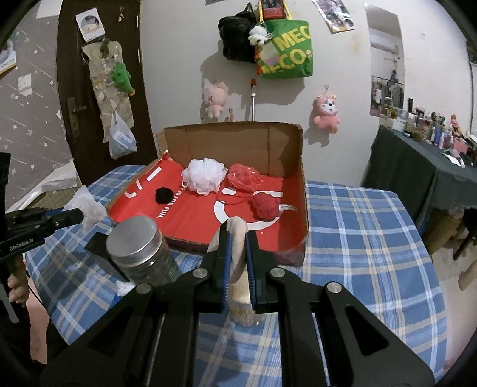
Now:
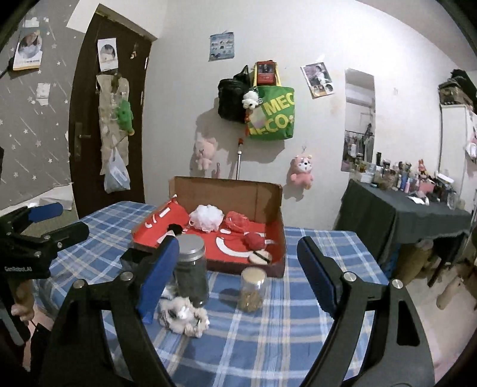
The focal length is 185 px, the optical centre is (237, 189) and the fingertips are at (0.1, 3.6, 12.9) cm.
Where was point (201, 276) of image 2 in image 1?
[163, 280]
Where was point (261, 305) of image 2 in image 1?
[263, 317]
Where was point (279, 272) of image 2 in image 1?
[296, 259]
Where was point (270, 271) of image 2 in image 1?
[282, 258]
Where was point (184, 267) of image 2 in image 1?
[132, 271]
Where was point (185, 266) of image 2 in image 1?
[133, 270]
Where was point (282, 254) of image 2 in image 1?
[303, 230]
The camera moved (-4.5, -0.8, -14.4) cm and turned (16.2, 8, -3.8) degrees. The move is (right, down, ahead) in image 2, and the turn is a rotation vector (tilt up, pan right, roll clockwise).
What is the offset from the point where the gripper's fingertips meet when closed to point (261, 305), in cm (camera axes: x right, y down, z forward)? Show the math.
Same point in image 1: (263, 317)
Lens distortion: significant, but it mostly cancels in the depth
Corrected for the turn = (263, 317) rotated by (-16.2, -8, 3.8) degrees = (228, 416)
Parallax in y = 416 - 305 = 111 px
Pixels from centre = 416 - 189 = 227 px
Depth = (focal length * move down - pixels from centre * move ahead) / parallax = (185 * (-0.8) - 227 * (-14.4)) / 111 = (-148 - (-3268.8)) / 111 = 3120.8 / 111 = 28.1 cm
Right of the camera: about 4.4 cm
Down from the camera: about 20.8 cm
From the fingertips = (right, down, depth) - fingertips = (4.4, 20.8, 28.1) - (0.1, 3.6, 12.9) = (4.3, 17.2, 15.2) cm
Would the fingertips close on that exact spot? no
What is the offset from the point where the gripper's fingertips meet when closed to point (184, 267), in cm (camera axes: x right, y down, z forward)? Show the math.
Same point in image 1: (132, 271)
Lens distortion: too large to triangulate
Estimated depth: about 24.2 cm
Right of the camera: about -7.7 cm
Down from the camera: about 11.2 cm
From the fingertips = (right, down, depth) - fingertips = (-7.7, 11.2, 24.2) - (0.1, 3.6, 12.9) = (-7.8, 7.6, 11.3) cm
Would the fingertips close on that exact spot? no
